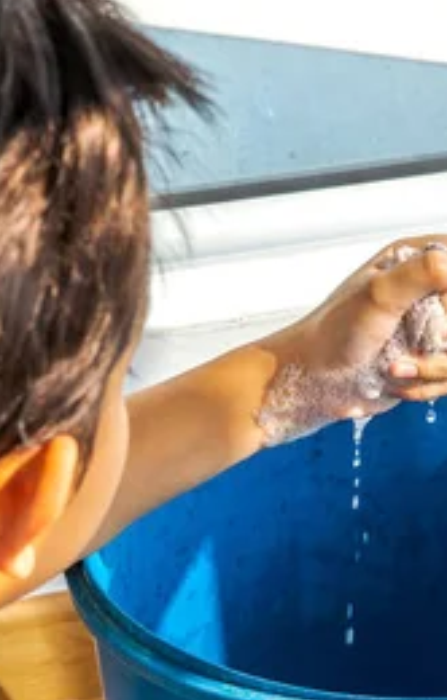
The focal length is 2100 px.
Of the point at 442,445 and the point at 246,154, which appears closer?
the point at 442,445

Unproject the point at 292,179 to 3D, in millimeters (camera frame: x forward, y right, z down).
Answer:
(1517, 50, -123)

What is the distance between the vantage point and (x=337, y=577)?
1318 mm

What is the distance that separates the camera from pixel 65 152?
2.09 feet

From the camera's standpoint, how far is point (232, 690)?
967 mm

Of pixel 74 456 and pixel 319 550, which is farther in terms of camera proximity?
pixel 319 550

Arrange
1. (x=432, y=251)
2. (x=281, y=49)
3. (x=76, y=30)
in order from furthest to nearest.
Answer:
1. (x=281, y=49)
2. (x=432, y=251)
3. (x=76, y=30)

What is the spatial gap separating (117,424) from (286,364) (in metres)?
0.31

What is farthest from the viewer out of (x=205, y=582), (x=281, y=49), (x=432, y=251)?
(x=281, y=49)

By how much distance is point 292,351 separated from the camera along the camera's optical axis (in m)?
1.06

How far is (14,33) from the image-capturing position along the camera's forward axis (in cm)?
64

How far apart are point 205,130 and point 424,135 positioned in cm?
17

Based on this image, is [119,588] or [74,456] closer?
[74,456]

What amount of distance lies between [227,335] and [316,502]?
0.60 ft

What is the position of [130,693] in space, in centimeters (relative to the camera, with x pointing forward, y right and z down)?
(105, -5, 17)

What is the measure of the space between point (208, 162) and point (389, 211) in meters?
0.13

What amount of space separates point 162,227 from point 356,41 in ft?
0.64

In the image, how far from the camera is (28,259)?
0.63 meters

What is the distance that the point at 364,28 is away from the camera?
1526 millimetres

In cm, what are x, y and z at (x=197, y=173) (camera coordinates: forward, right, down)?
(150, -2, -13)

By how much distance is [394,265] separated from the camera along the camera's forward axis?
3.41 feet

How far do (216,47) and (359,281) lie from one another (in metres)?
0.49

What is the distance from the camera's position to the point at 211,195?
150cm
